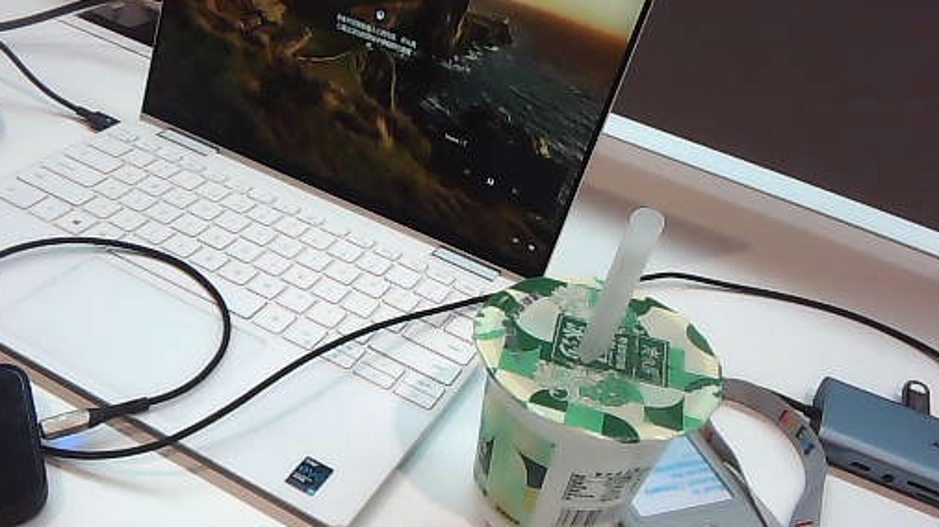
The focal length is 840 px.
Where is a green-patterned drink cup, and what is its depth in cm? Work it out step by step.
Location: (574, 431)
Endpoints: (483, 417), (707, 417)
Apparent span = 707 − 483 = 224 px
Physical span ≈ 8.1 cm
Depth = focal length × physical span ÷ apparent span = 840 × 8.1 ÷ 224 = 30.4 cm
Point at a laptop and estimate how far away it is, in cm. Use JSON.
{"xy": [362, 138], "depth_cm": 51.1}
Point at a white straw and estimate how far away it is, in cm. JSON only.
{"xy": [644, 231], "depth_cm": 26.2}
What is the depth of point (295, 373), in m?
0.405
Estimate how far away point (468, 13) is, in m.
0.469
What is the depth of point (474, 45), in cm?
47.2
